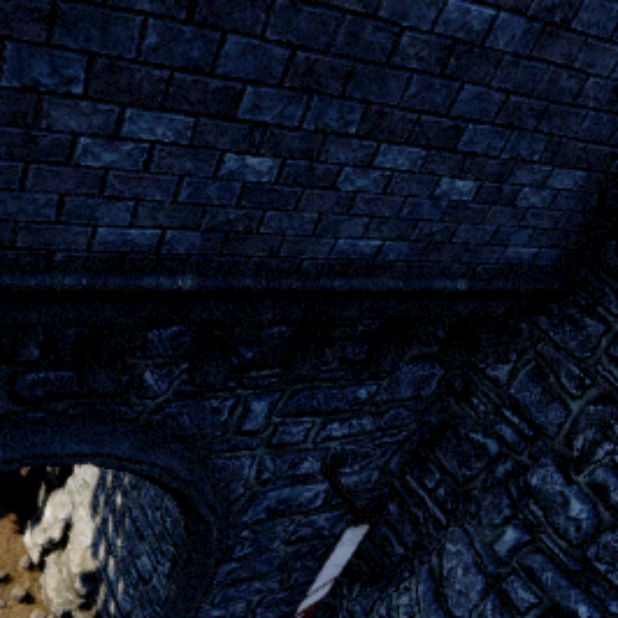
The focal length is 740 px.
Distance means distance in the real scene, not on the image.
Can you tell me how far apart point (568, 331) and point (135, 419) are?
4308mm

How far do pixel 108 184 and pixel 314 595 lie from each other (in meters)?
5.67

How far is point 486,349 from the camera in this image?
27.7 ft

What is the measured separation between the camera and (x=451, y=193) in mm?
5886

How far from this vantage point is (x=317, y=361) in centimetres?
689

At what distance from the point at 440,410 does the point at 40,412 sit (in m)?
4.91

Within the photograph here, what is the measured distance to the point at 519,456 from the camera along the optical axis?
813cm

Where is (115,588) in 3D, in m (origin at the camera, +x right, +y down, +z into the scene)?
(-2.87, 4.11, 10.44)

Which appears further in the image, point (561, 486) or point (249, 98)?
point (561, 486)

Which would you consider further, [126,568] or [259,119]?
[126,568]

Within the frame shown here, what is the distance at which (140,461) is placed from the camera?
633cm

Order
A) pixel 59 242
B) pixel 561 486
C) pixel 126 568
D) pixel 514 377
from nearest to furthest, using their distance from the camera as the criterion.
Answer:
pixel 59 242, pixel 561 486, pixel 514 377, pixel 126 568

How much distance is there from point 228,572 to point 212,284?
5133mm

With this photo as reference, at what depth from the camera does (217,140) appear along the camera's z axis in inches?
175

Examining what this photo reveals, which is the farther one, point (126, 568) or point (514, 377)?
point (126, 568)

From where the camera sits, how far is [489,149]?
19.0 feet

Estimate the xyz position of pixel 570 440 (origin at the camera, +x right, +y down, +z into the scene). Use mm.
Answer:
(2510, 1314, 7675)

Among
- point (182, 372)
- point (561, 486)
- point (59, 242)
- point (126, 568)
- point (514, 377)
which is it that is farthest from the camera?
point (126, 568)

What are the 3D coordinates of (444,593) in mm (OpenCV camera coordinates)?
(1424, 3113, 8232)

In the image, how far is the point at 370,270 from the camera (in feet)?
19.5

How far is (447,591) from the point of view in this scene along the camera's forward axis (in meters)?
8.20

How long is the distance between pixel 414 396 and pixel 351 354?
56.6 inches

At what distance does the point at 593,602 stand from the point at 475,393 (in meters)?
2.42
